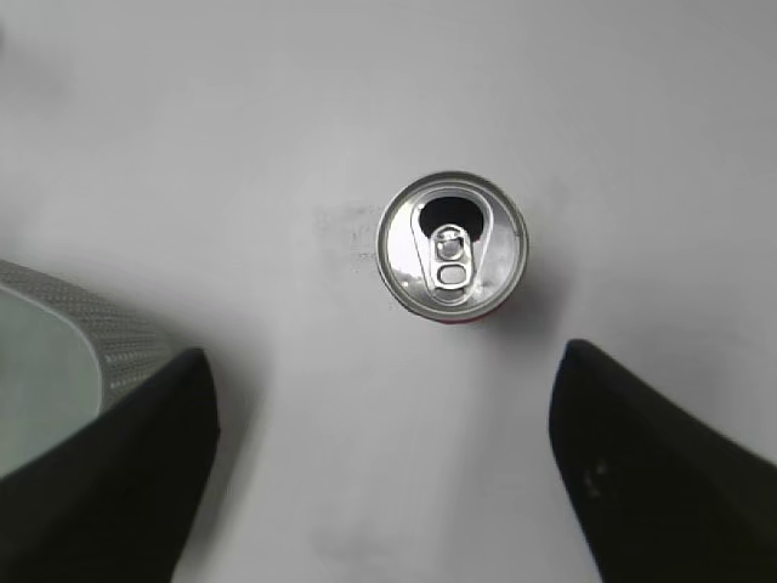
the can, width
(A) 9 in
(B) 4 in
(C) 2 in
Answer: C
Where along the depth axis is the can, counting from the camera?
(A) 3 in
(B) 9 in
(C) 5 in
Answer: B
